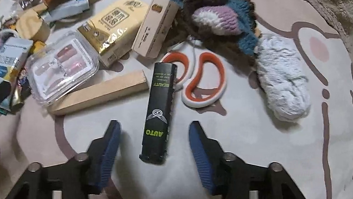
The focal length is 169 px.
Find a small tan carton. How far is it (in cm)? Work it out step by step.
Location: (154, 28)
Endpoints: (142, 21), (167, 32)
Span in the image = sqrt((167 - 142)^2 + (32 - 21)^2) = 27 px
Actual span ≈ 2.4 cm
Distance = focal length * actual span / span in the image = 169 * 2.4 / 27 = 15.0 cm
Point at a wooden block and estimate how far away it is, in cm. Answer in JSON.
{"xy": [102, 93], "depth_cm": 13.5}
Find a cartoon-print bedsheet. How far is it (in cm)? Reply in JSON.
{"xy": [254, 143], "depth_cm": 11.6}
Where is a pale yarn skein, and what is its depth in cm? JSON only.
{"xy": [282, 77], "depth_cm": 10.6}
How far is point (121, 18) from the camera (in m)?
0.152
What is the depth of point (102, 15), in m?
0.159
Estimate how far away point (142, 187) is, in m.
0.115
